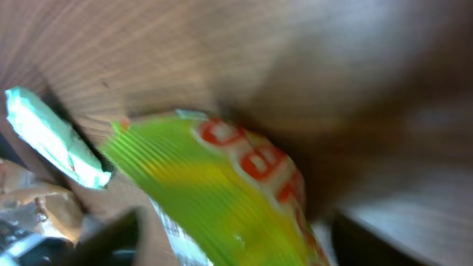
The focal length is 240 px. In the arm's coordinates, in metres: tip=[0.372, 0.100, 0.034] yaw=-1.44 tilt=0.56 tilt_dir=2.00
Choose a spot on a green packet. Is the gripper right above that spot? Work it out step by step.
Green packet: at (221, 184)
Spot straight below the gripper: (277, 159)
Error right in the picture ≈ -0.002 m
Error up in the picture ≈ 0.022 m (measured in the arm's xy plane; from this camera angle, the point appears below the landing spot)
Picture right, in the arm's axes = (cos(yaw), sin(yaw)) = (cos(-1.44), sin(-1.44)) = (0.130, -0.991)
Picture up, in the arm's axes = (-sin(yaw), cos(yaw)) = (0.991, 0.130)
Move = error right × picture right + error up × picture up = -0.002 × (0.130, -0.991) + 0.022 × (0.991, 0.130) = (0.022, 0.005) m
Target = tip + move = (0.372, 0.100) + (0.022, 0.005) = (0.394, 0.105) m
Length of the move = √(0.022² + 0.005²) = 0.023 m
Lined up (within 0.02 m)? 0.023 ≥ 0.02, so no
